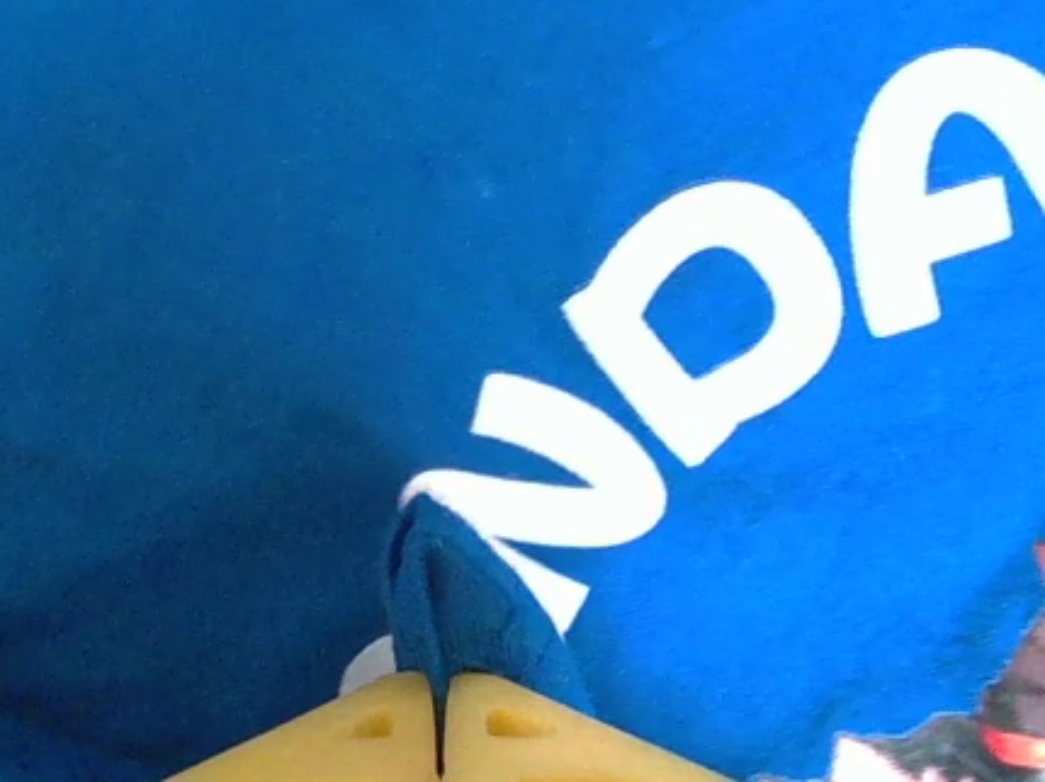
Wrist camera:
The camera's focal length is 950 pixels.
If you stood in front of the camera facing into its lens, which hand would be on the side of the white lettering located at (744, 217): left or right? left
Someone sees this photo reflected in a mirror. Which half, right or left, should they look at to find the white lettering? left
